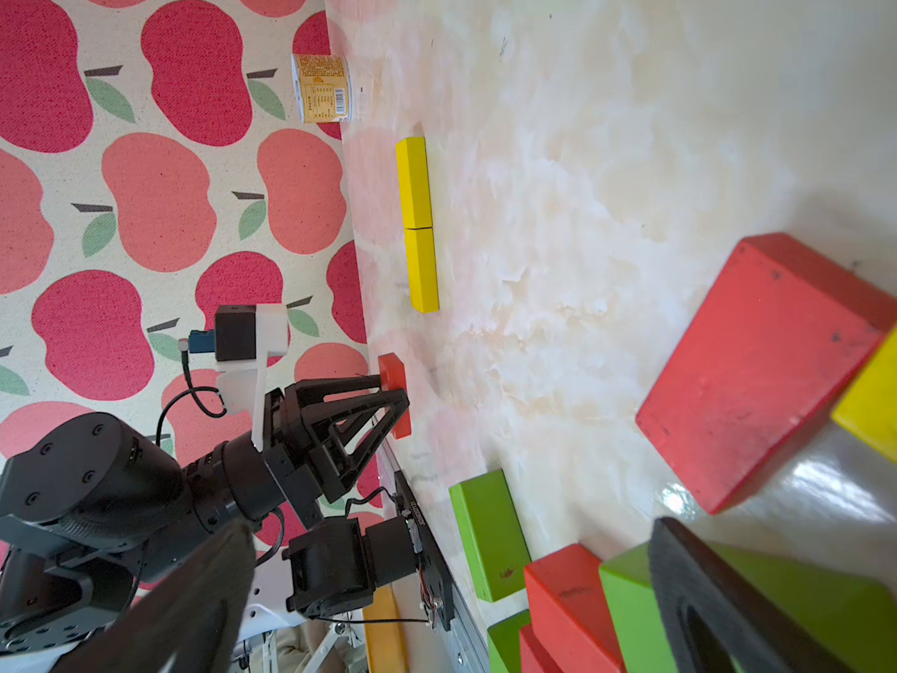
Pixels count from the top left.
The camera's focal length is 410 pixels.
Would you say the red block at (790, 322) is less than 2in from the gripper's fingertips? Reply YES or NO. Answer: NO.
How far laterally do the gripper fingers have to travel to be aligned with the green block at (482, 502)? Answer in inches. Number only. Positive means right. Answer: +0.8
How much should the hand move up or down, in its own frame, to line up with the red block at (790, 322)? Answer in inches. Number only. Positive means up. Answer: +1.9
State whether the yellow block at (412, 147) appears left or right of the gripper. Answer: left
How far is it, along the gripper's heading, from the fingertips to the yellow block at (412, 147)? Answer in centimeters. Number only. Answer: 24.9
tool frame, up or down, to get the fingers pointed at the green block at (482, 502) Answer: down
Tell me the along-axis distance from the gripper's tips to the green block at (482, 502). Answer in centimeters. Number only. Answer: 11.2
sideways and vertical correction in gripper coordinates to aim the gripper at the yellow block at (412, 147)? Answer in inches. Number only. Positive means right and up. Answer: -1.0, +2.0
